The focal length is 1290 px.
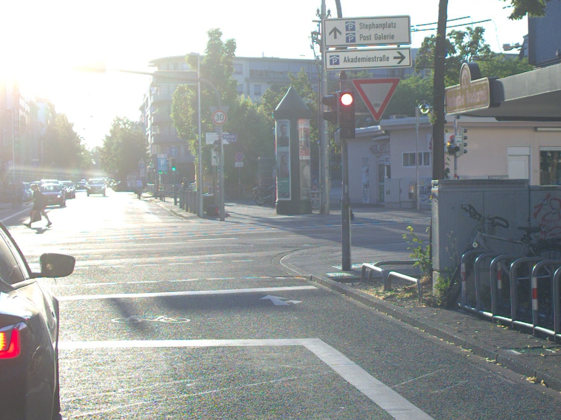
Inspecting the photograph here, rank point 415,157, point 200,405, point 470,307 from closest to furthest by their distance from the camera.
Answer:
point 200,405 < point 470,307 < point 415,157

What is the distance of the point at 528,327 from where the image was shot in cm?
1252

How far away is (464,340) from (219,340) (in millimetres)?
2423

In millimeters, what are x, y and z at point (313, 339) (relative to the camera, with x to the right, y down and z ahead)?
(332, 1293, 12917)

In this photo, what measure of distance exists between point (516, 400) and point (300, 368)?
2223 mm

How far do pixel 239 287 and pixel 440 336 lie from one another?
639 centimetres

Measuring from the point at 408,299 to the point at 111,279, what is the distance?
6.10 metres

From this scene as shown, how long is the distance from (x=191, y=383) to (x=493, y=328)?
419 cm

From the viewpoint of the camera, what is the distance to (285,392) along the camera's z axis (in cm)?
968

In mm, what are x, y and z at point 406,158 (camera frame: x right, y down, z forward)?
(5792, -2330, 58727)

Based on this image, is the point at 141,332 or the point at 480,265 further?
the point at 480,265

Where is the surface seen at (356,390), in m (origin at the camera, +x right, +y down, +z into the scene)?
(0.57, 1.35, 9.69)

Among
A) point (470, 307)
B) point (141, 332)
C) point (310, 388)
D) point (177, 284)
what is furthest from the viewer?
point (177, 284)

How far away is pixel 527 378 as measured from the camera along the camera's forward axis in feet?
34.0

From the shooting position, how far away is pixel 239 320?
14710mm

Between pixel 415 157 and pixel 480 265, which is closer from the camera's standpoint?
pixel 480 265

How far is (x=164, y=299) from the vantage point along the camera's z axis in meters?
17.1

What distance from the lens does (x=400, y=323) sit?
14614 mm

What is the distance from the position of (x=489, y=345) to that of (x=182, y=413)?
14.0ft

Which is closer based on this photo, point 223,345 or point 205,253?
point 223,345

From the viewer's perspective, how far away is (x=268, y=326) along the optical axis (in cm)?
1399

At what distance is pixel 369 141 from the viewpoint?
6911cm

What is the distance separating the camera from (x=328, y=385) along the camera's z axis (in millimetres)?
9992
